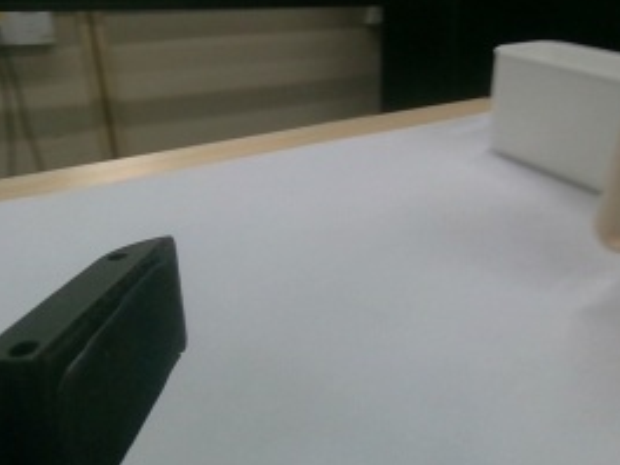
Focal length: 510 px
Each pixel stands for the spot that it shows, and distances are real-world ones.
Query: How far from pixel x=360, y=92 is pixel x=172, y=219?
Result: around 163.6cm
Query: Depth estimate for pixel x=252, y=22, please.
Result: around 155.2cm
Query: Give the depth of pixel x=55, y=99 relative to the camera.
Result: around 134.8cm
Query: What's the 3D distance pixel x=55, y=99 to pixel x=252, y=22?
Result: around 59.1cm
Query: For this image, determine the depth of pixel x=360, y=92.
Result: around 187.9cm
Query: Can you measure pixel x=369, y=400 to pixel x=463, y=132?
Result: around 36.9cm
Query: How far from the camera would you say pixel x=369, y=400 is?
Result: around 21.6cm
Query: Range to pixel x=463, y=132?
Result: around 51.3cm
